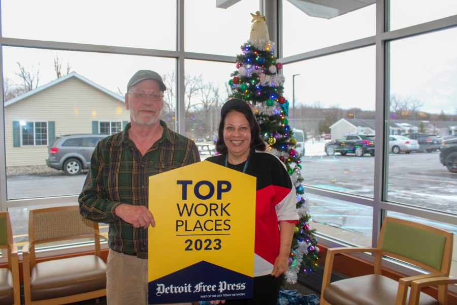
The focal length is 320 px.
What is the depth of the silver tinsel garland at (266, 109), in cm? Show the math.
Edges: (251, 108), (279, 110)
Physical size ≈ 27.0 cm
Size in pixels = √((279 − 251)² + (110 − 108)²) = 28 px
Depth = focal length × physical size ÷ size in pixels = 320 × 27.0 ÷ 28 = 308.6 cm
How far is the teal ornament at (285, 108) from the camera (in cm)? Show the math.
Edges: (280, 104), (288, 117)
Physical size ≈ 15.4 cm
Size in pixels = √((288 − 280)² + (117 − 104)²) = 15 px
Depth = focal length × physical size ÷ size in pixels = 320 × 15.4 ÷ 15 = 328.5 cm
